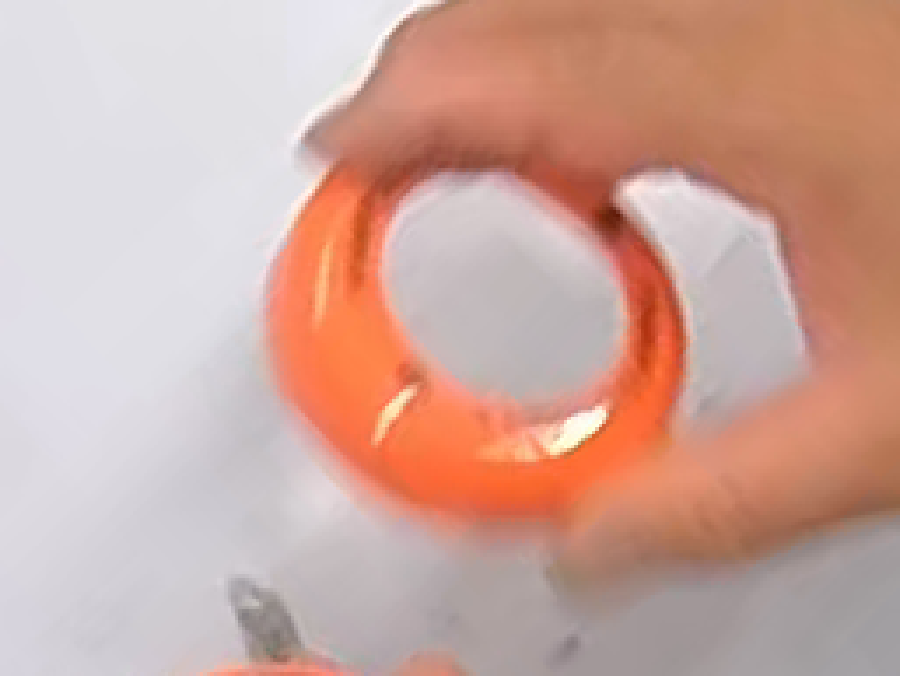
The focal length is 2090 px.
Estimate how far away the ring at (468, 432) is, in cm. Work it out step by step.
Edges: (267, 344), (689, 344)
Actual span ~ 6.7 cm
Apparent span = 689 - 267 = 422 px
Depth = focal length * actual span / apparent span = 2090 * 6.7 / 422 = 33.2 cm
